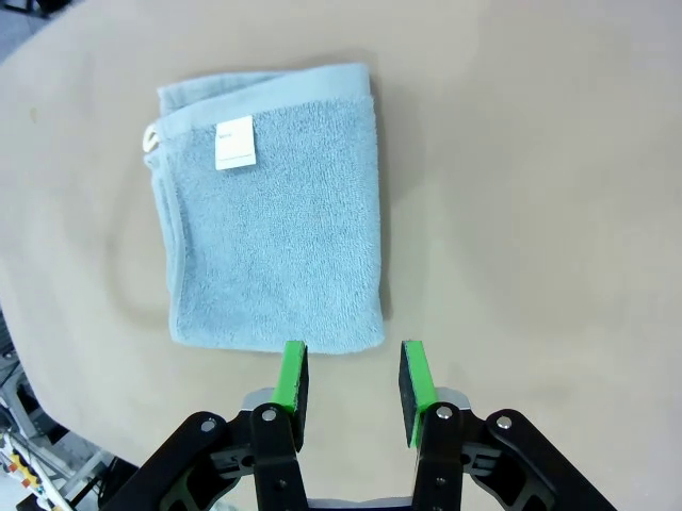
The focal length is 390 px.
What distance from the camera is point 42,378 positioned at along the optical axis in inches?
19.57

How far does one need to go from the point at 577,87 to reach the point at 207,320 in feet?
0.970

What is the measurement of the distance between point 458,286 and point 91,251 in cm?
35.5

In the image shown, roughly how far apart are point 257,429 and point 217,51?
0.256 metres

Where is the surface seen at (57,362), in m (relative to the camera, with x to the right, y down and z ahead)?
(-0.429, 0.150, 0.452)

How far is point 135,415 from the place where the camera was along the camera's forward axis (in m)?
0.415

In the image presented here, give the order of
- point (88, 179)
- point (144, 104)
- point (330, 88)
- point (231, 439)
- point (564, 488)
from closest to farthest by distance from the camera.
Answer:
point (564, 488) → point (231, 439) → point (330, 88) → point (144, 104) → point (88, 179)

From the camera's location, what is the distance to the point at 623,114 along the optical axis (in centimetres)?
17.9

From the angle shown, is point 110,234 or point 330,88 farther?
point 110,234

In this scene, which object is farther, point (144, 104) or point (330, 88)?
point (144, 104)

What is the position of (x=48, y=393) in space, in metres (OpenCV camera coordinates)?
(-0.517, 0.229, 0.507)

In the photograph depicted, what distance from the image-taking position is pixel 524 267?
22.8 centimetres

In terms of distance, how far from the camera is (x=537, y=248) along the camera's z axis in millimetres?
222

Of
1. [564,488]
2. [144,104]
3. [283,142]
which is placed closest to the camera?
[564,488]

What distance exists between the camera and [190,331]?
0.272m

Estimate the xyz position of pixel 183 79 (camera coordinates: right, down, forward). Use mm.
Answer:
(-122, -141, 255)

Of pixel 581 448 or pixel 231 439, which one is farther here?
pixel 581 448

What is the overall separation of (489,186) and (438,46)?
0.301 ft

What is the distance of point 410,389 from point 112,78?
0.344 meters

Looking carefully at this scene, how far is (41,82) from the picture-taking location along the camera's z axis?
0.303 meters

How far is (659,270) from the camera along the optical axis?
0.649 ft

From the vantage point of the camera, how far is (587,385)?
9.33 inches

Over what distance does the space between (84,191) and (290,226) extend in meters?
0.242
